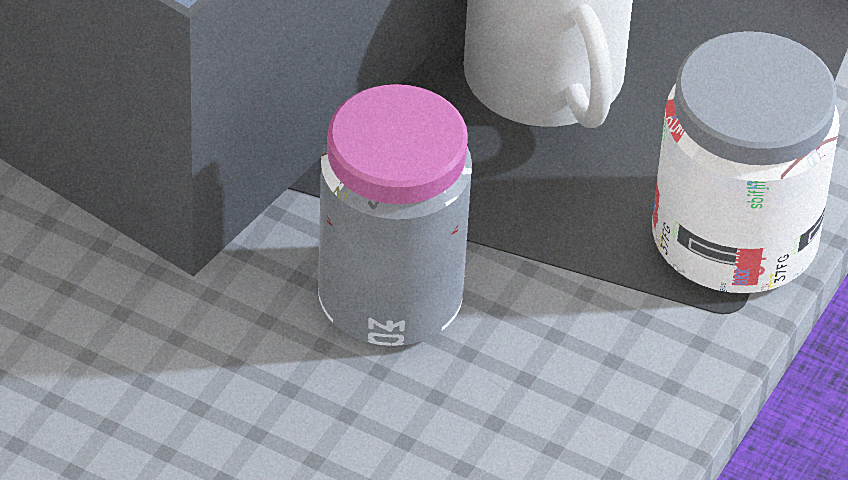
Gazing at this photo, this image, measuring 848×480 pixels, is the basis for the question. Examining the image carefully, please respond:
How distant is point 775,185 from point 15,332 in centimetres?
35.1

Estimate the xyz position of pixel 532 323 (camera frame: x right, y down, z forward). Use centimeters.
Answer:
(5.0, 3.8, 176.3)

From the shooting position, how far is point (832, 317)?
9.612 feet

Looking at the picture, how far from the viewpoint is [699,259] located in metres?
1.761

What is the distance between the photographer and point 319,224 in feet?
5.898

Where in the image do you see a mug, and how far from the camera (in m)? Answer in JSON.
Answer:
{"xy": [547, 58], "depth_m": 1.807}

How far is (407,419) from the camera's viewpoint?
1723 millimetres

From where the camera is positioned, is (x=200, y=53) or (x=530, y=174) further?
(x=530, y=174)

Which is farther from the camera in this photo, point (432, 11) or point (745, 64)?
point (432, 11)

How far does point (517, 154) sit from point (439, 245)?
141 millimetres

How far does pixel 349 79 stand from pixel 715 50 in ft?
0.597

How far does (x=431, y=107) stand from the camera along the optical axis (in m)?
1.695

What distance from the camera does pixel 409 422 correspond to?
1722 mm

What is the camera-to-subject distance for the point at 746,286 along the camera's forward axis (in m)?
1.767

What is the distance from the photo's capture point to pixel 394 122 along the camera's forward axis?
1.688 metres

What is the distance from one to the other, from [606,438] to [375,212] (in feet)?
0.492

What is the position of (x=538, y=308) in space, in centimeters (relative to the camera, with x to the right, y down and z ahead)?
(5.3, 3.2, 176.9)

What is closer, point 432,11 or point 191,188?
point 191,188
